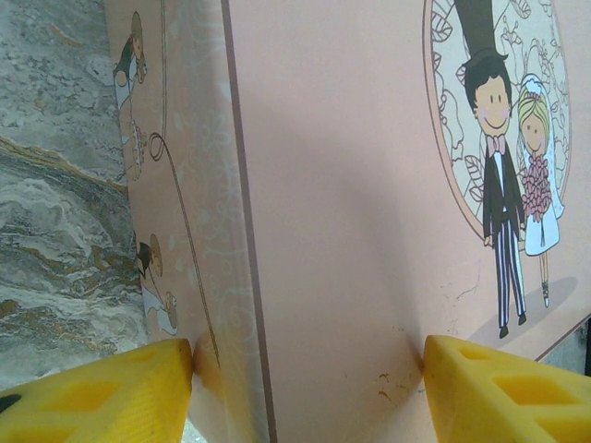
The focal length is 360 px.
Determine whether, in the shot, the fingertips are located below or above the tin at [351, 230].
Below
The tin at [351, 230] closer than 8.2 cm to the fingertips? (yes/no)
Yes
